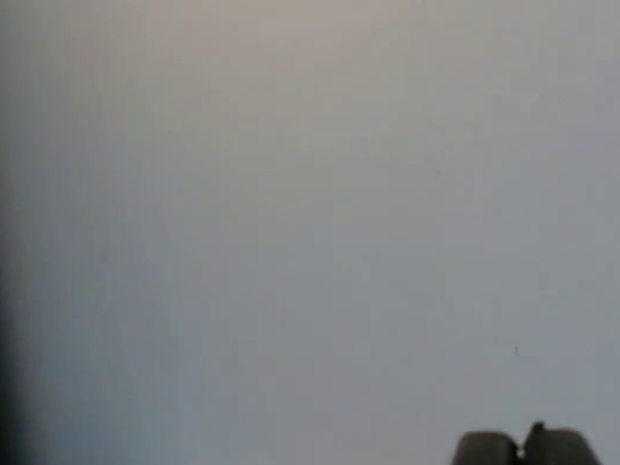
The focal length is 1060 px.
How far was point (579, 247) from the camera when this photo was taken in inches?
27.40

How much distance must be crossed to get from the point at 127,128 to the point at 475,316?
0.396m

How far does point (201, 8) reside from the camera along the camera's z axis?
895 millimetres

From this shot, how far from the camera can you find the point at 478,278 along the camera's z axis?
0.761 meters

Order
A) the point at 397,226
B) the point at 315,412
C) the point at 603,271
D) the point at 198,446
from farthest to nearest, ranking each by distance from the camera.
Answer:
the point at 198,446 → the point at 315,412 → the point at 397,226 → the point at 603,271

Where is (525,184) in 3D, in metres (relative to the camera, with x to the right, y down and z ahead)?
(0.146, -0.033, 0.713)

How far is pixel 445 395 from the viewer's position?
0.810 m

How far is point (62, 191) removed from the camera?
109.7 centimetres

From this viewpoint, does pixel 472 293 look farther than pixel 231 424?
No

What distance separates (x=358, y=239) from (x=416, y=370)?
112 mm

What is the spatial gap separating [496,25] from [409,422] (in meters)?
0.327

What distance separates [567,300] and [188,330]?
0.416 meters

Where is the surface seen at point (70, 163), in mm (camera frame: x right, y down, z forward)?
(-225, -66, 1076)

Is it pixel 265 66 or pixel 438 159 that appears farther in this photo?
pixel 265 66

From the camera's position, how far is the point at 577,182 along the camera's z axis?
0.684 meters

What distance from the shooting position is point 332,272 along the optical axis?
2.834 ft

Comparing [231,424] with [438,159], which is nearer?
[438,159]

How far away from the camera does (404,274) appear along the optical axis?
810 millimetres

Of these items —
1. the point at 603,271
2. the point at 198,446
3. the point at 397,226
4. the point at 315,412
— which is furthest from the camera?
the point at 198,446

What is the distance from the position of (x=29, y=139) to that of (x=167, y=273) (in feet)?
0.717

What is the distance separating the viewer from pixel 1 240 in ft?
3.929

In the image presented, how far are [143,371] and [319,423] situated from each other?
0.231m

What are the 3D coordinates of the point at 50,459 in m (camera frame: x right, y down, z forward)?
(-0.279, 0.249, 1.232)
